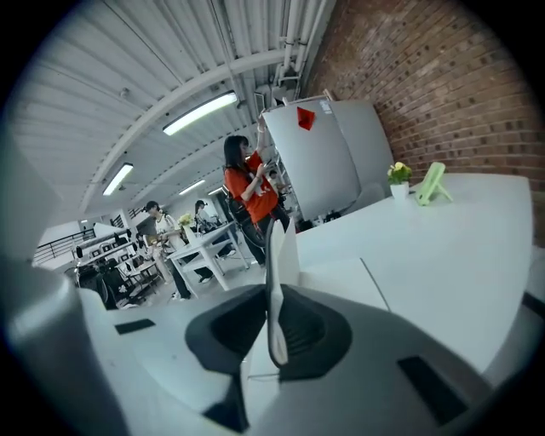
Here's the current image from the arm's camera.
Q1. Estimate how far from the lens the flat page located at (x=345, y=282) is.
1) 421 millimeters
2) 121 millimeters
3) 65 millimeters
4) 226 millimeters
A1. 4

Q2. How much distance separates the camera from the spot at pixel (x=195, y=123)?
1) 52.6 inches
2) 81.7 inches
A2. 2

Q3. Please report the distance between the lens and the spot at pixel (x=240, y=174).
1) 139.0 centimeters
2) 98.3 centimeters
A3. 2

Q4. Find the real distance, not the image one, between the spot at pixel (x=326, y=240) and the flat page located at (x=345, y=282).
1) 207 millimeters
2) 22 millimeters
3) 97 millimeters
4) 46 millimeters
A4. 1

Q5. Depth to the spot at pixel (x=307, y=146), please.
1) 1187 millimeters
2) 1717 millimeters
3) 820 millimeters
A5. 3

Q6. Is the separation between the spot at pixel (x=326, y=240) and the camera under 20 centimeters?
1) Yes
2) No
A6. 2

